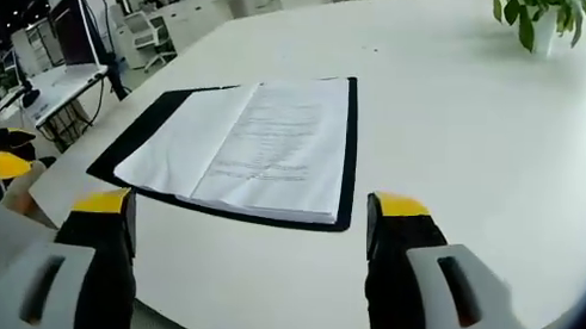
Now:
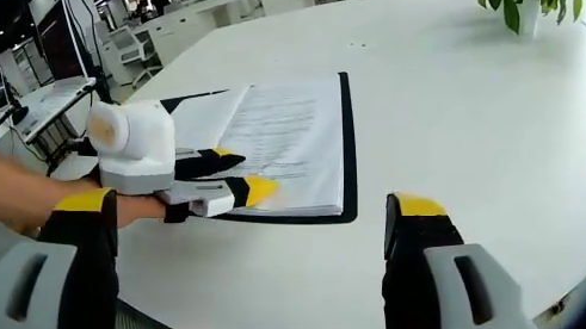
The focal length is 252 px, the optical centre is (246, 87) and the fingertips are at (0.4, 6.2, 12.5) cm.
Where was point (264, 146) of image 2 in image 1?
[268, 146]
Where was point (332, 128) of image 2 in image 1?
[335, 134]
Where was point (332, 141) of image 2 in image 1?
[334, 147]
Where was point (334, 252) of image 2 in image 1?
[325, 257]
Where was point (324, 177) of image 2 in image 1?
[322, 183]
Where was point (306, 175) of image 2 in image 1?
[305, 180]
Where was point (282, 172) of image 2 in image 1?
[282, 174]
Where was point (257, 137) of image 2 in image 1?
[262, 137]
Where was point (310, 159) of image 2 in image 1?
[311, 164]
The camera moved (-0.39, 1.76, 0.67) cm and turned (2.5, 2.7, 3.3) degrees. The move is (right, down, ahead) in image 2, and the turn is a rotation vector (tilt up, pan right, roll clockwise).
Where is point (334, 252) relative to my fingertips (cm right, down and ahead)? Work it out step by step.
Match in image 1: (325, 257)
Lens distortion: too large to triangulate
Estimated depth ≈ 18.6 cm
Right of the camera ≈ 8.1 cm
Down from the camera ≈ 15.2 cm
From the fingertips = (right, down, depth) - fingertips = (8.1, 15.2, 18.6) - (0.4, 6.2, 12.5) = (7.7, 9.0, 6.1) cm
Is that point where the fingertips would close? no
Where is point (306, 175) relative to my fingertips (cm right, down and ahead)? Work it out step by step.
Match in image 1: (305, 180)
Lens distortion: too large to triangulate
Estimated depth ≈ 26.6 cm
Right of the camera ≈ 6.7 cm
Down from the camera ≈ 10.0 cm
From the fingertips = (right, down, depth) - fingertips = (6.7, 10.0, 26.6) - (0.4, 6.2, 12.5) = (6.3, 3.8, 14.1) cm
Is that point where the fingertips would close? no
